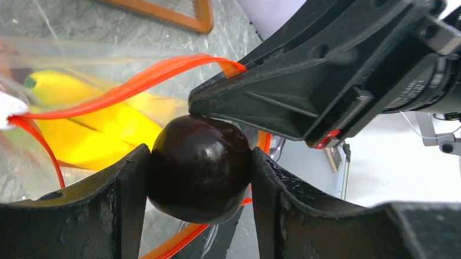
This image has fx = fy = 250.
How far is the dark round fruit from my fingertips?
~2.5 cm.
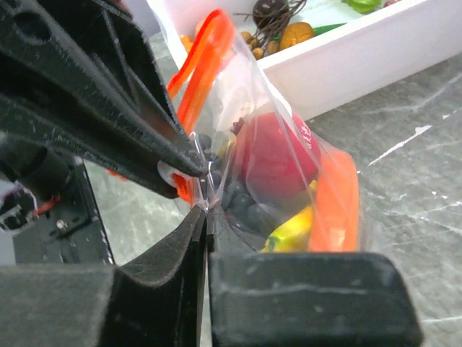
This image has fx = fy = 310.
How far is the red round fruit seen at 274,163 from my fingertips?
~5.7 cm.
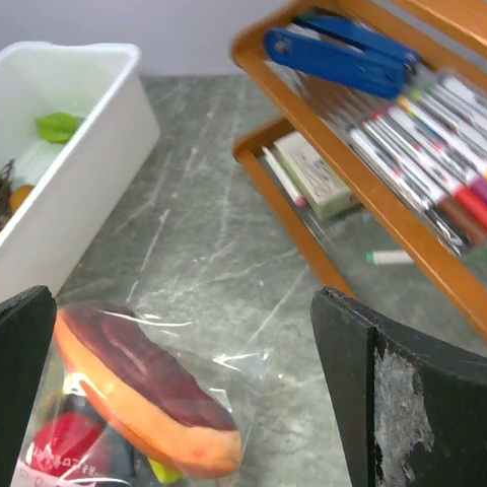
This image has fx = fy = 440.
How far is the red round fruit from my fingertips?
~28.9 cm.
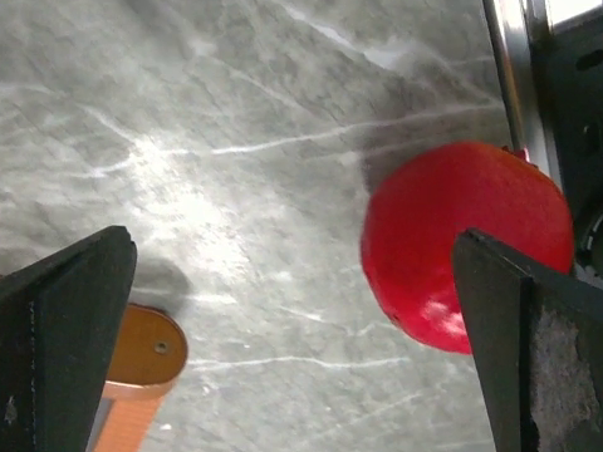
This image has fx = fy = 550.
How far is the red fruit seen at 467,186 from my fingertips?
~6.2 cm.
